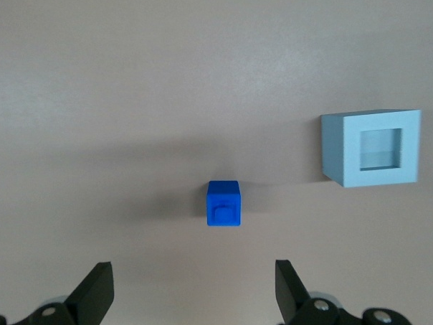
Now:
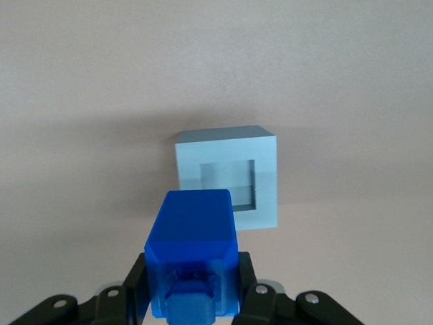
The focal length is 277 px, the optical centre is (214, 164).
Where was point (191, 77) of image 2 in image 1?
[331, 73]
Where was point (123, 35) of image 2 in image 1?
[283, 43]
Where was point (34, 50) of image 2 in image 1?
[216, 56]
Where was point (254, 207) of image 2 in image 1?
[397, 166]
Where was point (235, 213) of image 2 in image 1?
[383, 171]
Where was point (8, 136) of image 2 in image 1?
[189, 121]
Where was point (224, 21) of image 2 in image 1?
[359, 30]
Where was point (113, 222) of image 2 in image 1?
[261, 189]
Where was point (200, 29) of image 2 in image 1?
[340, 37]
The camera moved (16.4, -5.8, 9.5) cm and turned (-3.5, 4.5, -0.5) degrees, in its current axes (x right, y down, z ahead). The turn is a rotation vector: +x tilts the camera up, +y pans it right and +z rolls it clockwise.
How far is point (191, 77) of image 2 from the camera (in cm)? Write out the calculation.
Same point in image 1: (331, 73)
Lens distortion: small
Corrected for the turn = (331, 73) rotated by (3.5, -4.5, 0.5) degrees = (309, 58)
Disparity in x = 309 - 191 = 118 px
Pixels from centre = 309 - 214 = 95 px
Depth = (focal length · move right - pixels from centre · move ahead) / disparity = (277 · 16.4 - 95 · 9.5) / 118 = (4542.8 - 902.5) / 118 = 3640.3 / 118 = 30.9 cm
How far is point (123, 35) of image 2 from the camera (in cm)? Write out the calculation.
Same point in image 1: (283, 43)
Lens distortion: small
Corrected for the turn = (283, 43) rotated by (3.5, -4.5, 0.5) degrees = (263, 25)
Disparity in x = 263 - 123 = 140 px
Pixels from centre = 263 - 214 = 49 px
Depth = (focal length · move right - pixels from centre · move ahead) / disparity = (277 · 16.4 - 49 · 9.5) / 140 = (4542.8 - 465.5) / 140 = 4077.3 / 140 = 29.1 cm
